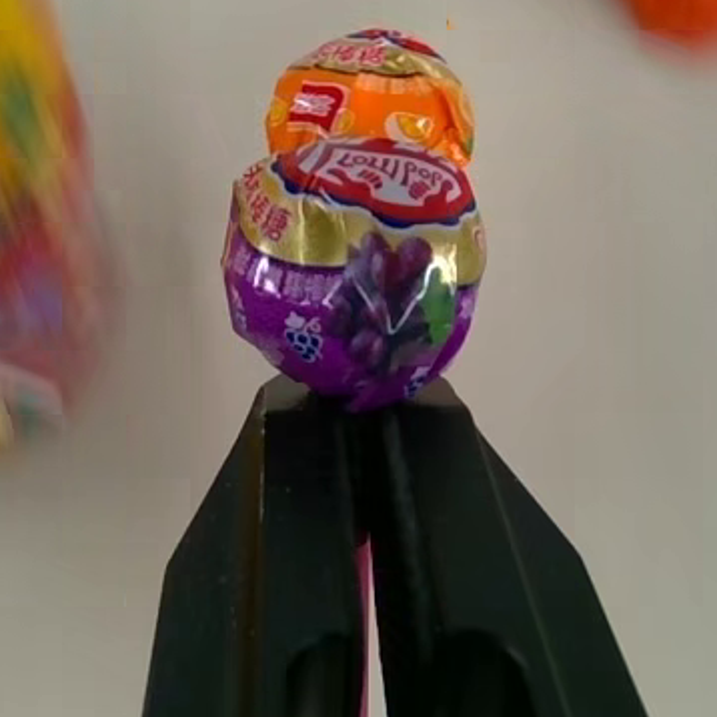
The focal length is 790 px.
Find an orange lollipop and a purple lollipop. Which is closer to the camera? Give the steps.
Orange lollipop: at (371, 95), depth ≈ 10.8 cm
Purple lollipop: at (355, 267), depth ≈ 7.5 cm
Depths: 7.5 < 10.8
Answer: purple lollipop
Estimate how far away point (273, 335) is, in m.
0.08
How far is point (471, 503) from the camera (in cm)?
6.8
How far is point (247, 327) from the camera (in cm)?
8.1
